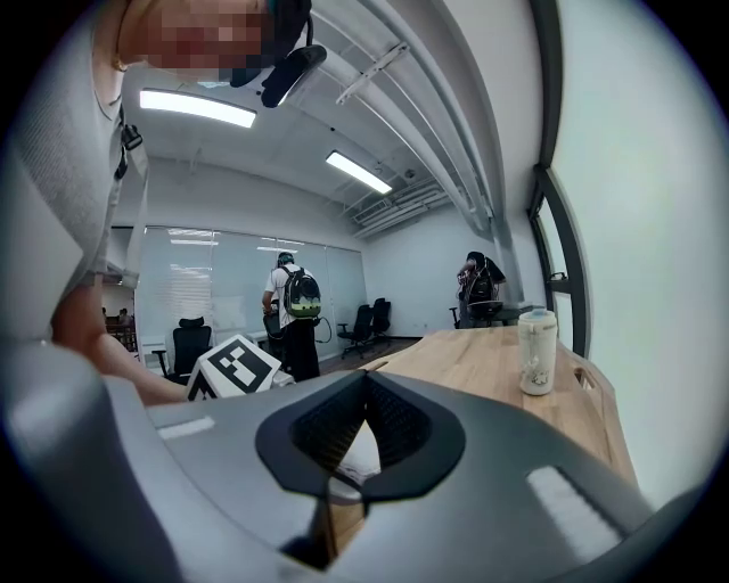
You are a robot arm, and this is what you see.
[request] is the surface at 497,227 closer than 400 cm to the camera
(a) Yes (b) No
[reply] a
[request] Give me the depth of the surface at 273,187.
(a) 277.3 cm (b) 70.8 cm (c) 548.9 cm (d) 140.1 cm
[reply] a
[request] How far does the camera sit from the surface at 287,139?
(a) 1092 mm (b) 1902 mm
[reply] b
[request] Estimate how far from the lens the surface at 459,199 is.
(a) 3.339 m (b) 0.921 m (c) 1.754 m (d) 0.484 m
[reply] c
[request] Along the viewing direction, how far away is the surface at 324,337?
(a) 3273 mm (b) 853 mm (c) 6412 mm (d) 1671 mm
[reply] a
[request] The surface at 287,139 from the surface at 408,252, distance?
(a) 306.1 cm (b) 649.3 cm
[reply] a
